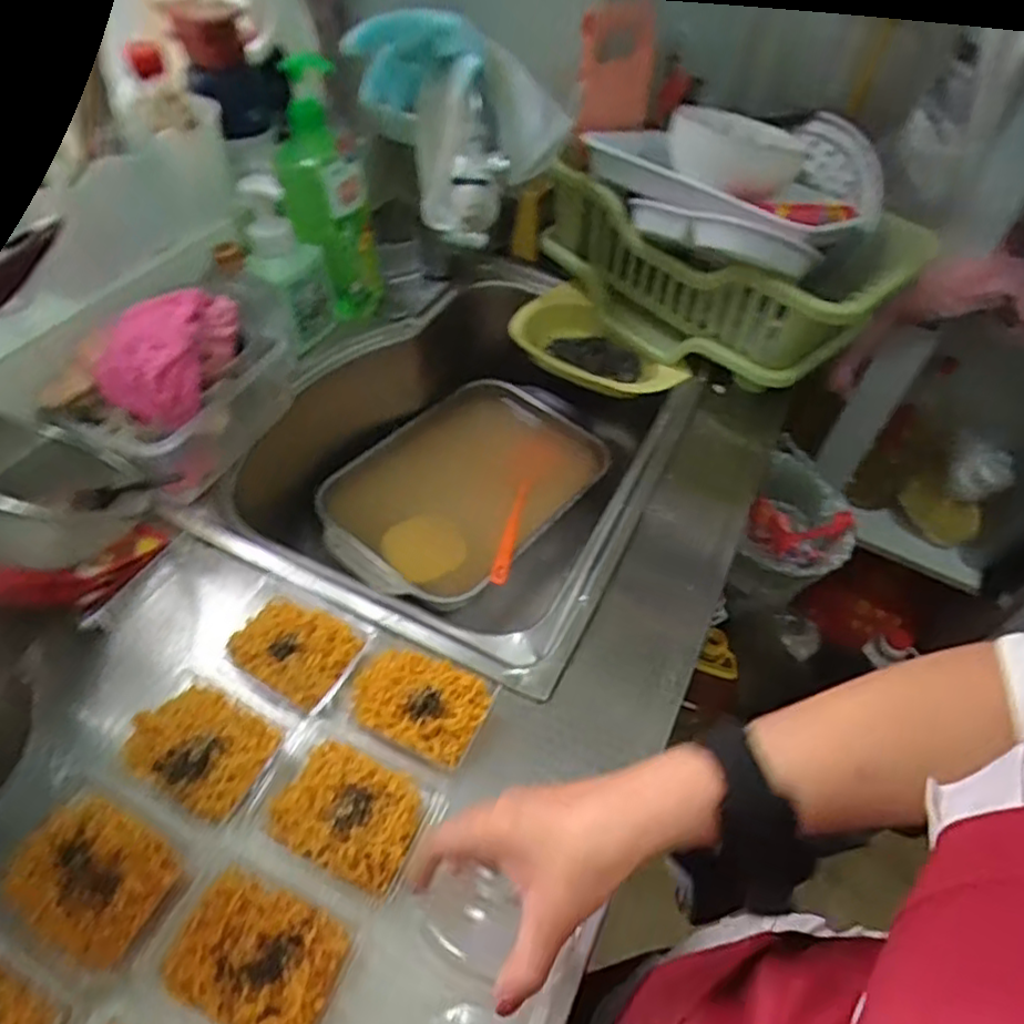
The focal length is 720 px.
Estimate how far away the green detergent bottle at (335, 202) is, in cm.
81.3
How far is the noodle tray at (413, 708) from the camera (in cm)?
55.6
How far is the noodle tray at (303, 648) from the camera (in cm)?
57.4
